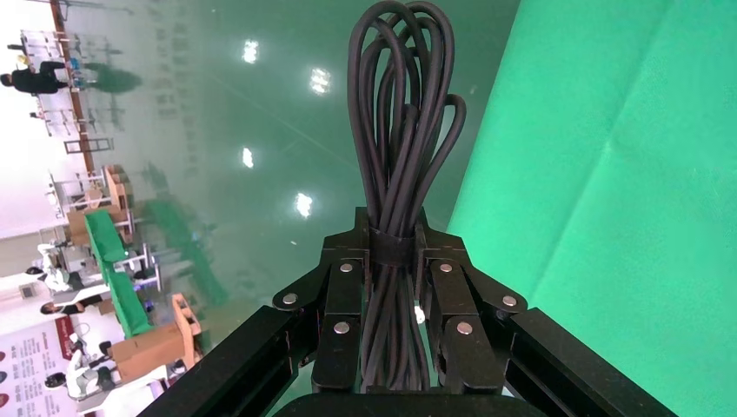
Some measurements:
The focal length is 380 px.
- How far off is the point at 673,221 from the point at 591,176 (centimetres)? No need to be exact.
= 7
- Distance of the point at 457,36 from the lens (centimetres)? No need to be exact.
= 37
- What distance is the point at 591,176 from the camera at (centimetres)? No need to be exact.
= 32
